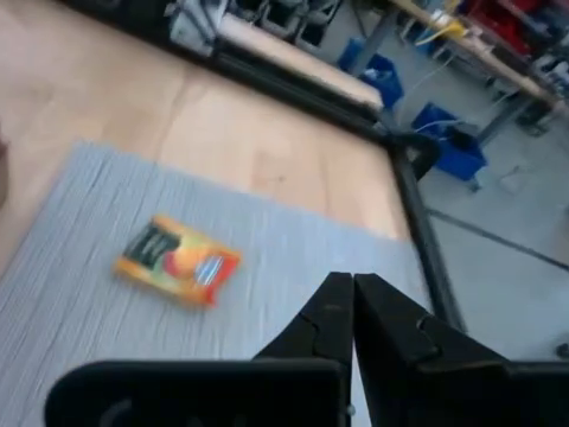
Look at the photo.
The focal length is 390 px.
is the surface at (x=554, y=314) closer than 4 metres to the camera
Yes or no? yes
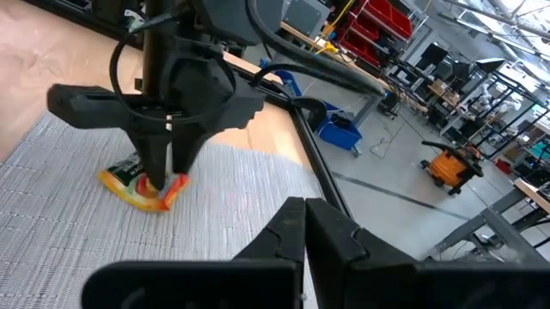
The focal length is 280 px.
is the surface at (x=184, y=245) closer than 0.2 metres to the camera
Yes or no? no
